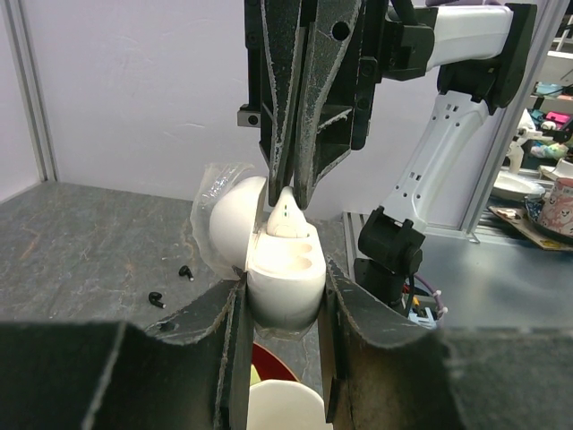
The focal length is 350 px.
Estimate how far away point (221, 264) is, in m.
0.12
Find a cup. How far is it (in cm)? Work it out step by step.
Position in the image: (556, 217)
Endpoints: (555, 182), (555, 231)
Size in the image = 231 − 182 = 49 px
True size ≈ 11.5 cm
Depth = focal length × true size / size in the image = 350 × 11.5 / 49 = 82.1 cm
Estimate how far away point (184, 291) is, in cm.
54.0
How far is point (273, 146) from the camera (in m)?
0.14
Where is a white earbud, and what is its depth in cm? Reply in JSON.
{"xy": [287, 221], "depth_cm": 13.2}
